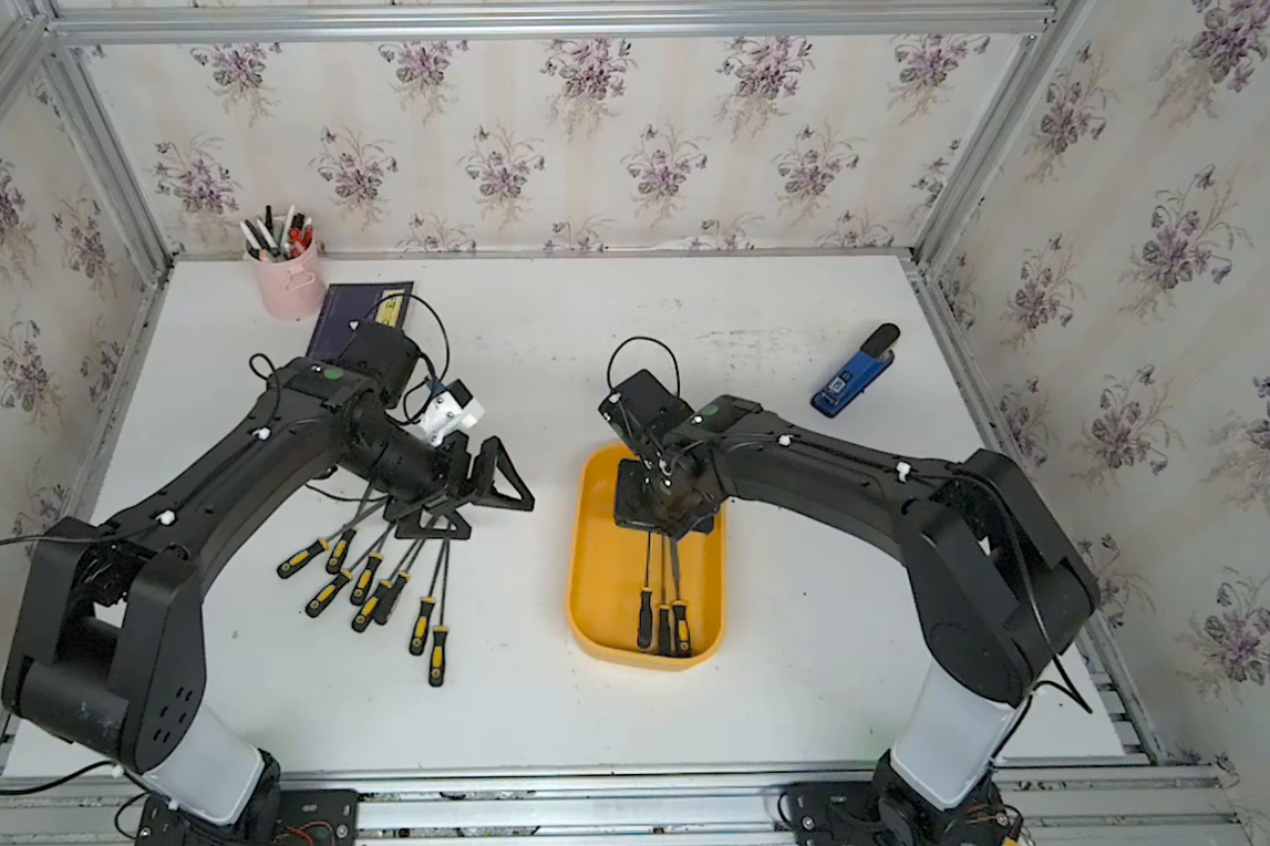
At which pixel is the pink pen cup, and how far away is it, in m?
(285, 253), 1.052 m
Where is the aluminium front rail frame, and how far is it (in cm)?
(1134, 827), 76.6 cm
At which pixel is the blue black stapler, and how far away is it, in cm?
(875, 354), 105.7 cm
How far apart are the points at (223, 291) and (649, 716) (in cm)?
82.5
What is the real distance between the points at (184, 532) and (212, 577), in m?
0.038
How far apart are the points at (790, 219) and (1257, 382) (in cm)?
60.3
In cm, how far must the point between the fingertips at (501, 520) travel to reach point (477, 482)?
10.7
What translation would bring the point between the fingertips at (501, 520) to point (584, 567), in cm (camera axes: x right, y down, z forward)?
9.1, 8.0, 11.6
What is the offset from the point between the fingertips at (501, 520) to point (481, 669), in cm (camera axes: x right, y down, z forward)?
-2.2, 16.5, 4.7
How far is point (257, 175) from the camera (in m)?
1.158
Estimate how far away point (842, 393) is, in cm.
104.3
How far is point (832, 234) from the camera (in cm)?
126.6
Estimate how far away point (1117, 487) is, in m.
0.919
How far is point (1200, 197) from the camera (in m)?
0.804
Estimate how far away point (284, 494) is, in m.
0.572
